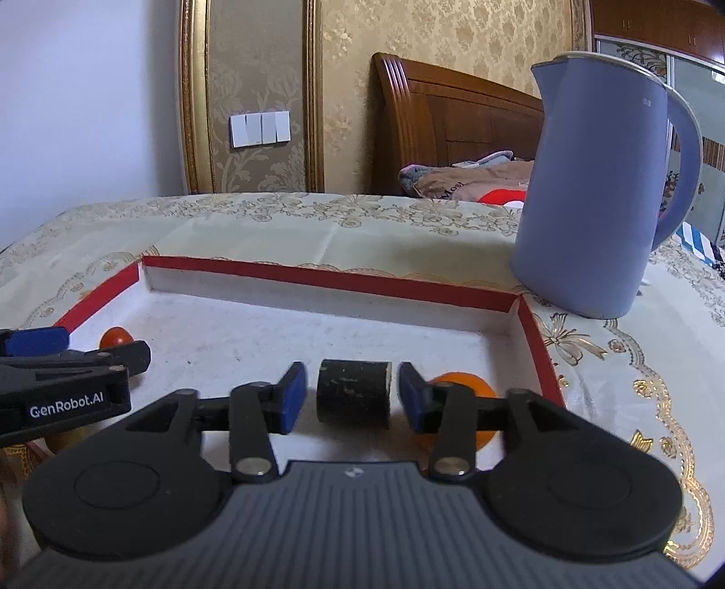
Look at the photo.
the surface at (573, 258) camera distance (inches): 9.7
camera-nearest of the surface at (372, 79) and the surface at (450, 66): surface at (372, 79)
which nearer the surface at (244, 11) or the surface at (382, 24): surface at (244, 11)
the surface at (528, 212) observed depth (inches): 11.6
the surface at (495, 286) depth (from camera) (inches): 11.6
